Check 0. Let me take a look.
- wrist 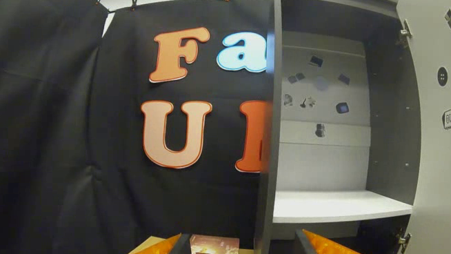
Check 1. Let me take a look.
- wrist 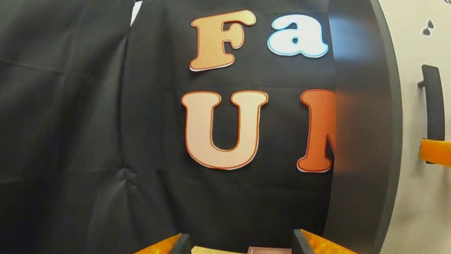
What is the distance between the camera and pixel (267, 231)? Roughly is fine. approximately 688 millimetres
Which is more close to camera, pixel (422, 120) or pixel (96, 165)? pixel (422, 120)
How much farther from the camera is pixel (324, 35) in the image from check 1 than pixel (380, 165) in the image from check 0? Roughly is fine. 195 millimetres
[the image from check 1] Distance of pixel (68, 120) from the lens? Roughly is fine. approximately 637 millimetres
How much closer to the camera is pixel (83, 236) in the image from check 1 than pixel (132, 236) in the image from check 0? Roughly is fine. 301 millimetres
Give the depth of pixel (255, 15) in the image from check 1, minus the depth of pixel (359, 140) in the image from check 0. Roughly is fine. 173 millimetres
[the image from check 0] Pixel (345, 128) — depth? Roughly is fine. approximately 631 millimetres
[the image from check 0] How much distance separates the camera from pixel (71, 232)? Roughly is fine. approximately 688 millimetres
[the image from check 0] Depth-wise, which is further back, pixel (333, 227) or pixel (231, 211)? pixel (231, 211)
